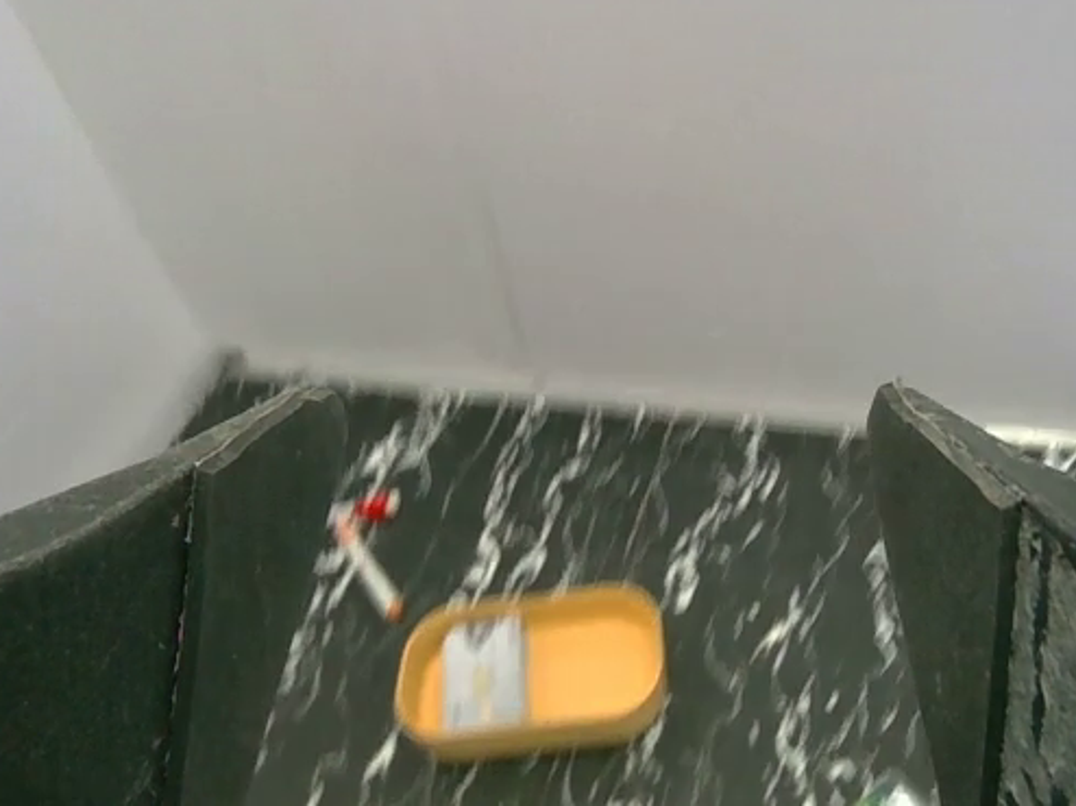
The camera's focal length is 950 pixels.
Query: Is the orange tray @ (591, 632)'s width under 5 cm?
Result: No
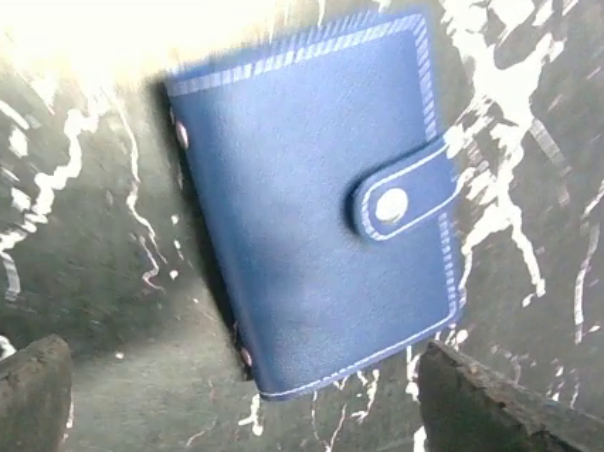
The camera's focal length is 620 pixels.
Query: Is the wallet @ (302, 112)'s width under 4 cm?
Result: No
